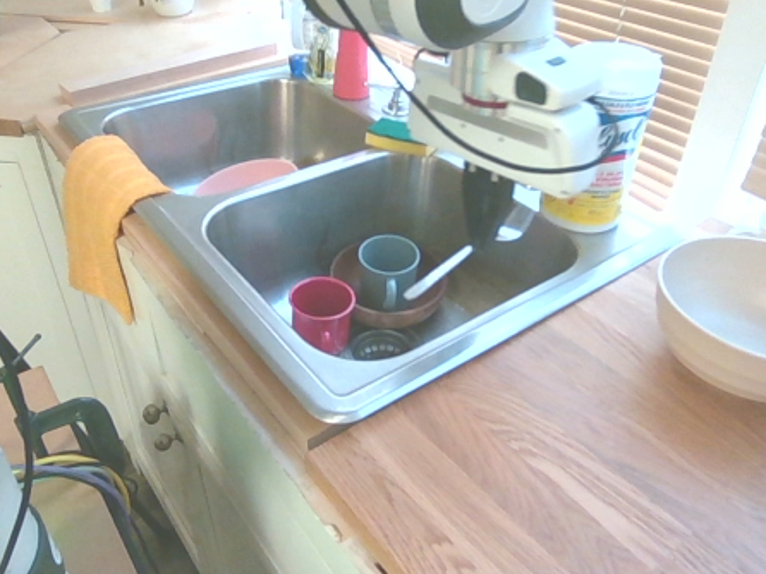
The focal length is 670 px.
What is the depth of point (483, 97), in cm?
57.8
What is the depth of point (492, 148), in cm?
60.8
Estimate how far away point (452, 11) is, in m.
0.46
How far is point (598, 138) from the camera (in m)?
0.55
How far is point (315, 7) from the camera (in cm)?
54.9
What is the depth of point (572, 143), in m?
0.54
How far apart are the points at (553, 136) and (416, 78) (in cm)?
16.3
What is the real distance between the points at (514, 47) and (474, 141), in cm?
10.6
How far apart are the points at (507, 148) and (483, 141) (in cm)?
2.8
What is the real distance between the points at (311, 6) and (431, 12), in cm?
13.4
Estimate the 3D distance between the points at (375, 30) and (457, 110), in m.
0.14
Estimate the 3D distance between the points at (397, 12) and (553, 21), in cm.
15.2
